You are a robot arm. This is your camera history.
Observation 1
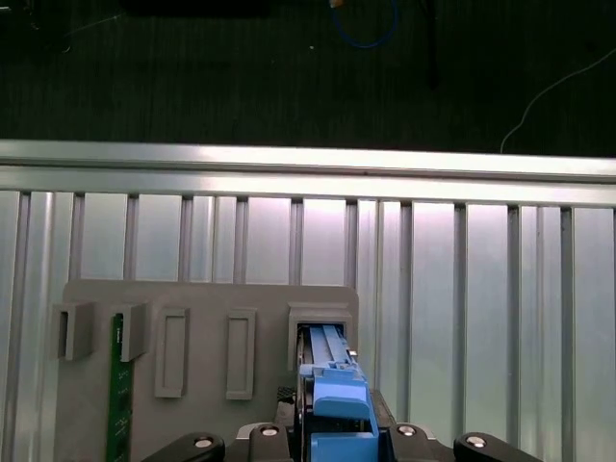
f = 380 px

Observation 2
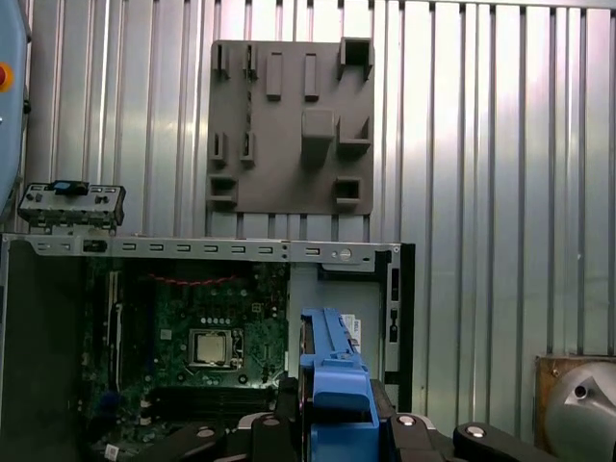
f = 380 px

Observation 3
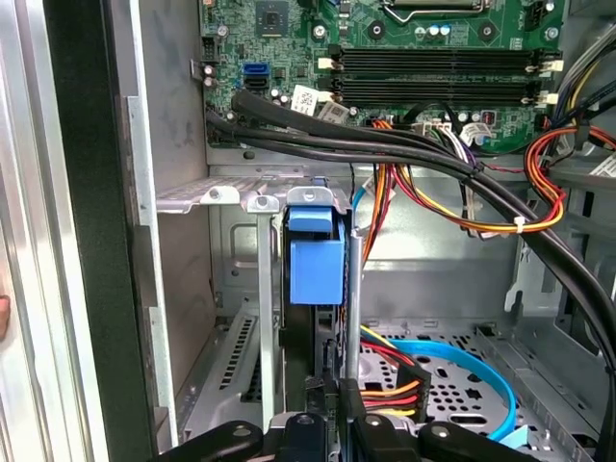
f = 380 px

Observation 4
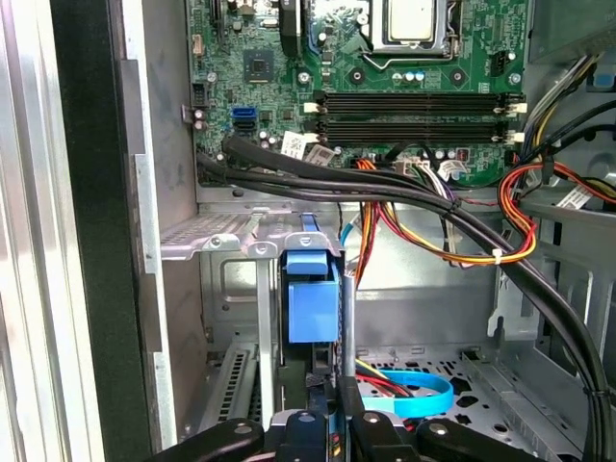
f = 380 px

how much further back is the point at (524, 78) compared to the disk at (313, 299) 132 millimetres
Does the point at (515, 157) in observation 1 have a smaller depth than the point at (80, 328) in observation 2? Yes
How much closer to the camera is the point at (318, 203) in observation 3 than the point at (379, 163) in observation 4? 129 millimetres
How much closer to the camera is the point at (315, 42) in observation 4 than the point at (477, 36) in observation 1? 853 millimetres
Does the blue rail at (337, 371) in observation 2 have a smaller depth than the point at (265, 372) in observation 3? Yes
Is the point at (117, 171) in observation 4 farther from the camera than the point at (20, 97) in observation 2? No
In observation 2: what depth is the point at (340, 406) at 117 millimetres
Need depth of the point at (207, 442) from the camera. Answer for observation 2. 97 millimetres
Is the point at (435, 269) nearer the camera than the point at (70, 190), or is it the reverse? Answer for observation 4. The point at (70, 190)
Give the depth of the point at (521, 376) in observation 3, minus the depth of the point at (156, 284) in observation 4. 120 millimetres
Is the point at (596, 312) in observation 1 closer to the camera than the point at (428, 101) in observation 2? Yes
